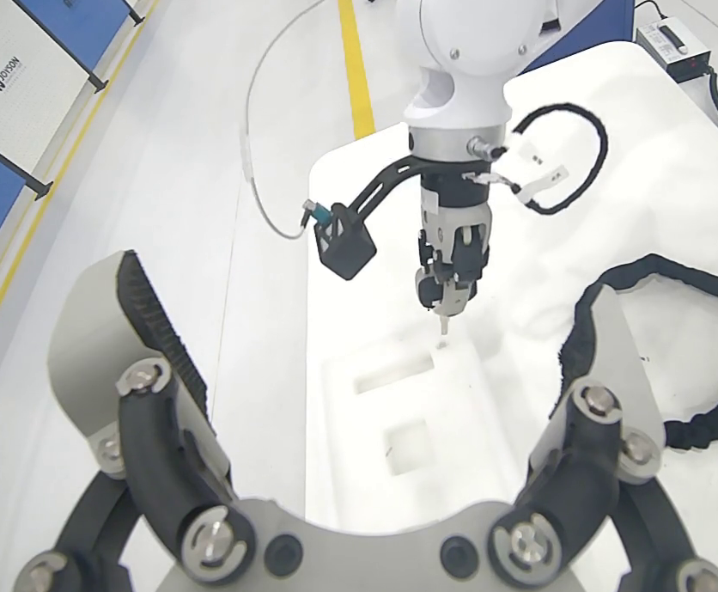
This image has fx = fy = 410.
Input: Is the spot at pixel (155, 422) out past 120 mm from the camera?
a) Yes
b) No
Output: b) No
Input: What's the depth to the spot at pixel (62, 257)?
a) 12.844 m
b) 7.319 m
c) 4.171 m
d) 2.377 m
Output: d) 2.377 m
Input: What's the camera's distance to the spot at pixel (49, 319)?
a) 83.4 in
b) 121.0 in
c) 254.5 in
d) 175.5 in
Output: a) 83.4 in
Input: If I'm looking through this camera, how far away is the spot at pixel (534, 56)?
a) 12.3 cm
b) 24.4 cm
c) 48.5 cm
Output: b) 24.4 cm
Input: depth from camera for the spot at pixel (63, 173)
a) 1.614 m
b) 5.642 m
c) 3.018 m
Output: c) 3.018 m
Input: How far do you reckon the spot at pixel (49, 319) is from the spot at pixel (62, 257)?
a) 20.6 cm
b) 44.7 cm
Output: b) 44.7 cm
